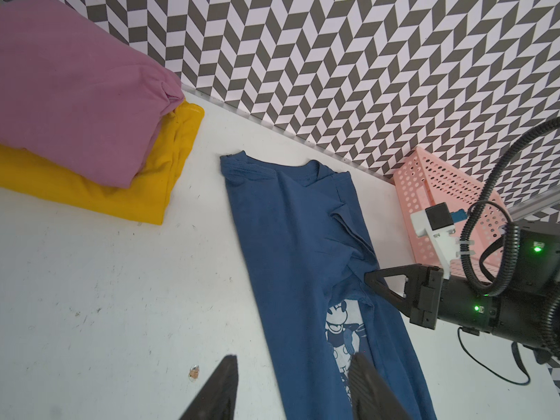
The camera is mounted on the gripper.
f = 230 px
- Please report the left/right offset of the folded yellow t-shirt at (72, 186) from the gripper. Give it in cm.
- It comes to 20.7 cm left.
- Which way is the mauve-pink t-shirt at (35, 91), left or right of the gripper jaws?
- Going by the photo, left.
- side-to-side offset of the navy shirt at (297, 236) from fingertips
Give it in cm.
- Just about 3.2 cm right.
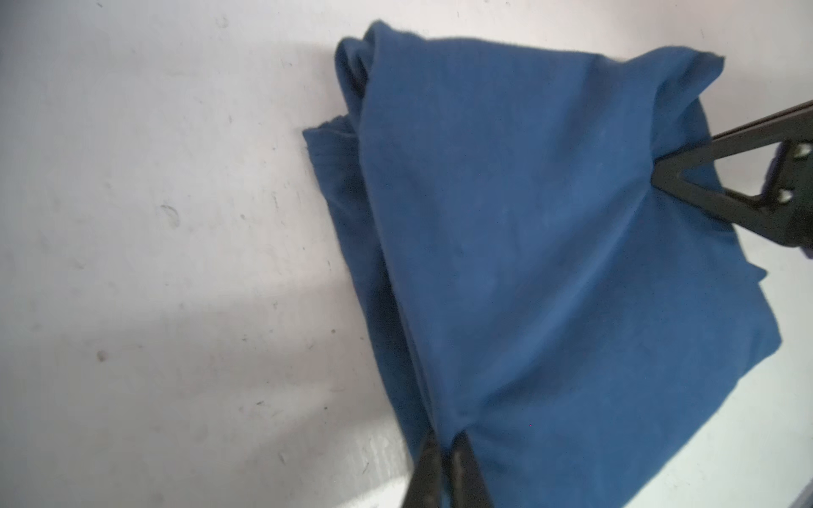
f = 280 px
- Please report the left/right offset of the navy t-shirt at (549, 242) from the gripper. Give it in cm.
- It comes to 5.3 cm right.
